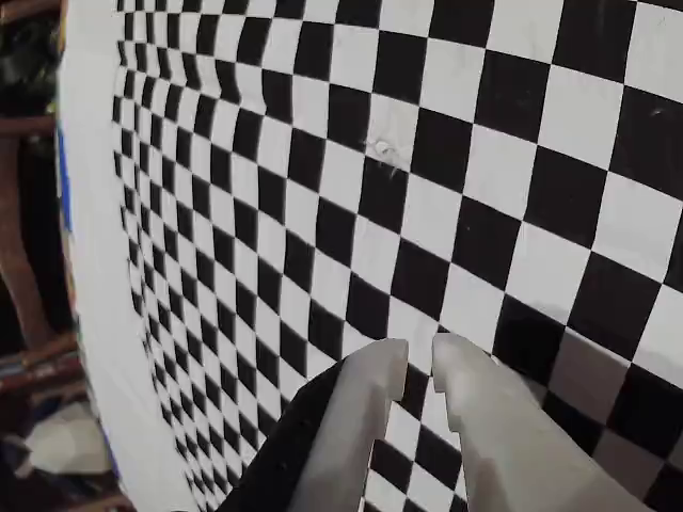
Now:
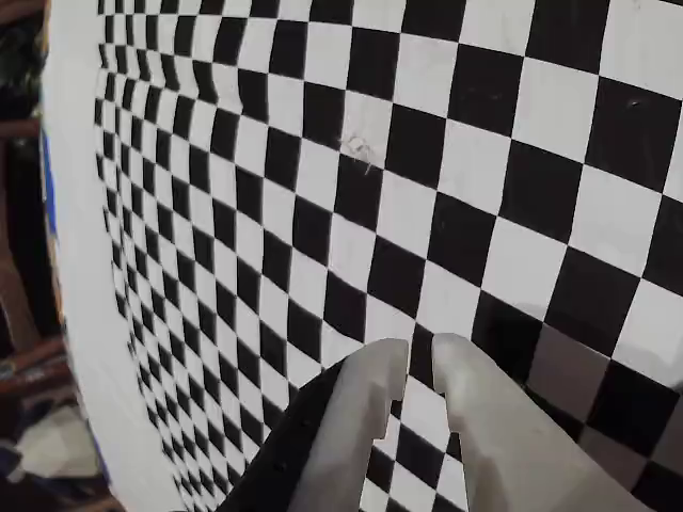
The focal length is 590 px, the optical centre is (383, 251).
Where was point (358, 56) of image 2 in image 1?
[384, 59]
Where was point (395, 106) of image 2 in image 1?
[421, 110]
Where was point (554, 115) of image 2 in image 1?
[580, 123]
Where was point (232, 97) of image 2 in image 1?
[255, 97]
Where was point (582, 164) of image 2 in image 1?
[606, 171]
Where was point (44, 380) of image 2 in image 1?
[54, 375]
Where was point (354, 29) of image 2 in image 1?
[381, 32]
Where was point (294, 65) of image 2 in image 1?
[319, 67]
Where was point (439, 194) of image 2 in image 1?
[464, 198]
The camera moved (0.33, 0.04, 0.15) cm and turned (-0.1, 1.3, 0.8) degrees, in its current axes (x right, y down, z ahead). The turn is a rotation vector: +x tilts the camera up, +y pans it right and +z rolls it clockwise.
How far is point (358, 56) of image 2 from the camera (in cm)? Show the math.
Match in image 1: (384, 59)
Lens distortion: too large to triangulate
Estimated depth ≈ 16.5 cm
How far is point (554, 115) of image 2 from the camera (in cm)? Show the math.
Match in image 1: (580, 123)
Lens distortion: too large to triangulate
Estimated depth ≈ 12.4 cm
